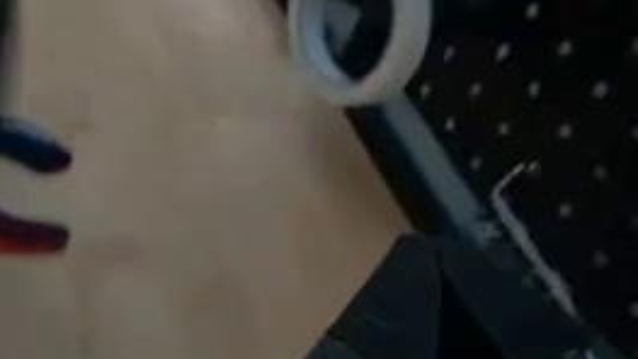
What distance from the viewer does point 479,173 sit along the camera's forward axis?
490mm

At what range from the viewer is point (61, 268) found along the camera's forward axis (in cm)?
42.1

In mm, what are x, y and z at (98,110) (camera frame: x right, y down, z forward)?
(-137, -43, 498)

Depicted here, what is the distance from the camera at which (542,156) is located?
449 millimetres

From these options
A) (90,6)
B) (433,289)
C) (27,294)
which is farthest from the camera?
(90,6)

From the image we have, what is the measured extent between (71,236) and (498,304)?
1.258 ft

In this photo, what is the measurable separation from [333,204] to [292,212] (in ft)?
0.097

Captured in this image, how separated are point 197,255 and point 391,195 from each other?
0.473ft

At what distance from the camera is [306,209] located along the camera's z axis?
19.65 inches

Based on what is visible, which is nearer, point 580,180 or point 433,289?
point 433,289

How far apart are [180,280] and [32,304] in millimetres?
76

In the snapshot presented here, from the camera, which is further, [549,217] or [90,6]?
[90,6]

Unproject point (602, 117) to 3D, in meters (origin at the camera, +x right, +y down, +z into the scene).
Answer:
(0.151, -0.033, 0.415)

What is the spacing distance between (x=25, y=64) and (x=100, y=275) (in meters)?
0.162

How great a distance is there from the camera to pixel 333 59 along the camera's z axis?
48.4cm

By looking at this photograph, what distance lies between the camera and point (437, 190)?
0.518 metres

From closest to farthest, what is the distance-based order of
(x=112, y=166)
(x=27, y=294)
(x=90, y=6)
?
(x=27, y=294)
(x=112, y=166)
(x=90, y=6)

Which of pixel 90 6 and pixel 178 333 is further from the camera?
pixel 90 6

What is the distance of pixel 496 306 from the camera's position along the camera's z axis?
8.2 cm

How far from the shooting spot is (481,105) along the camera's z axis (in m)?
0.483

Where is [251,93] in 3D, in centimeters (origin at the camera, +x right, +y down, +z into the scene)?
(-4.7, -6.0, 55.2)

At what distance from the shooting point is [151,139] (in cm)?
49.5

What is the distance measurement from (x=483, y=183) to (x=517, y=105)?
0.055 metres
